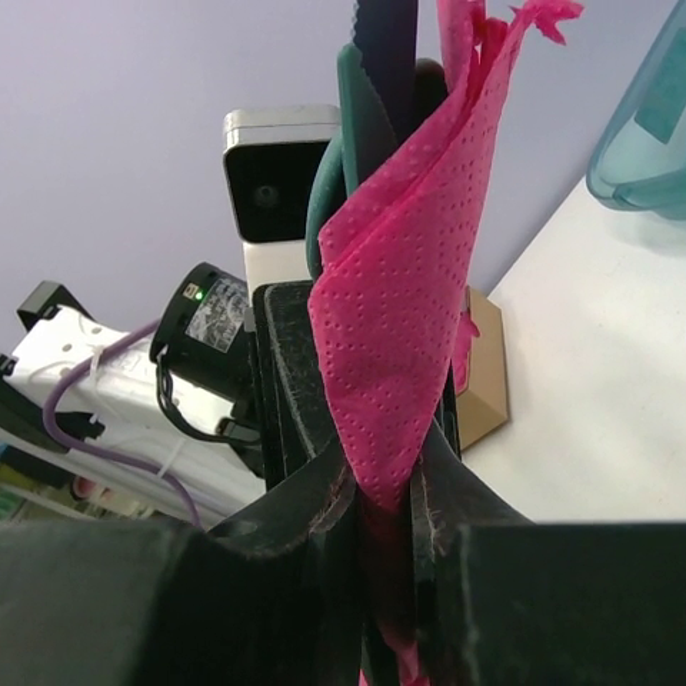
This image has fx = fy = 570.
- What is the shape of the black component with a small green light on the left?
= Roughly cylindrical.
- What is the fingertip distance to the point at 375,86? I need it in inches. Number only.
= 3.4
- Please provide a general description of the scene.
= A black gripper holds a crumpled pink sheet with a dotted texture in front of a white surface. Behind it are teal objects, a tan object and robotic equipment, with a translucent blue object at the upper right. The background is a plain, pale wall.
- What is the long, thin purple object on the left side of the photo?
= It is a cable.
